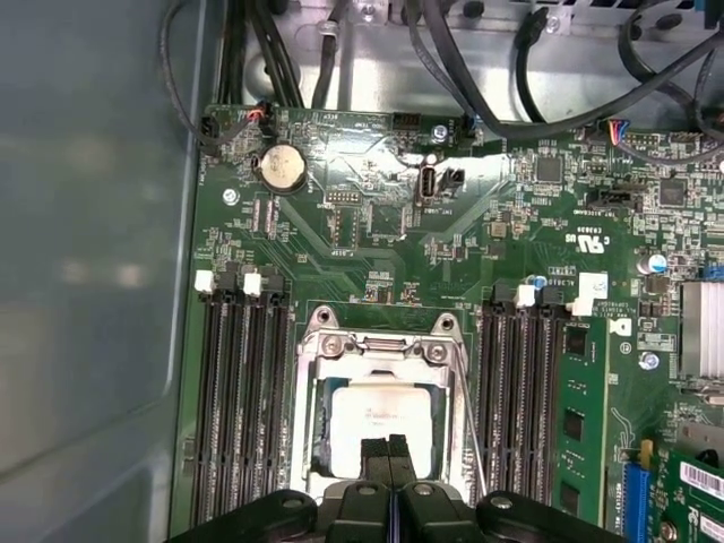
From this vantage point, how far off is the cpu cover at pixel (380, 352)? No need to be exact.
=> The depth is 20 centimetres.
Identify the one closer to the camera: the green motherboard at pixel (373, 215) or the spot at (531, 524).
=> That's the spot at (531, 524).
Find the distance between the spot at (231, 291) and the camera. No need to be exact.
=> I'd say 19 centimetres.
Which is at less depth: the spot at (544, 352) or the spot at (131, 379)?
=> The spot at (131, 379) is closest.
Taking 34 centimetres as the threshold, is the spot at (610, 86) beyond it from the camera?
=> No.
